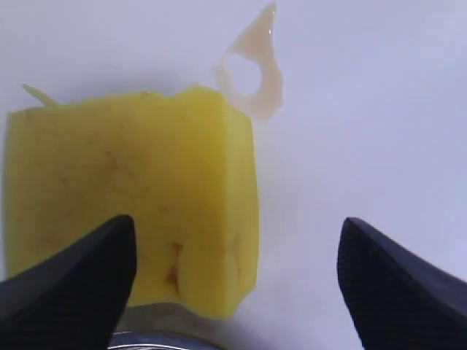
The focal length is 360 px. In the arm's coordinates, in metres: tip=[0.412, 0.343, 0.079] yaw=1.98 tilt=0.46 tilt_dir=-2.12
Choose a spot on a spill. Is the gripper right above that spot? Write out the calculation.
Spill: at (256, 72)
Going straight down, the gripper lands at: (275, 221)
Error right in the picture ≈ -0.013 m
Error up in the picture ≈ 0.088 m
Picture right, in the arm's axes = (cos(yaw), sin(yaw)) = (cos(1.98), sin(1.98)) = (-0.398, 0.917)
Picture up, in the arm's axes = (-sin(yaw), cos(yaw)) = (-0.917, -0.398)
Move = error right × picture right + error up × picture up = -0.013 × (-0.398, 0.917) + 0.088 × (-0.917, -0.398) = (-0.076, -0.047) m
Goal = tip + move = (0.412, 0.343) + (-0.076, -0.047) = (0.336, 0.296) m
Length of the move = √((-0.076)² + (-0.047)²) = 0.089 m
Lined up (within 0.02 m)? 0.089 ≥ 0.02, so no
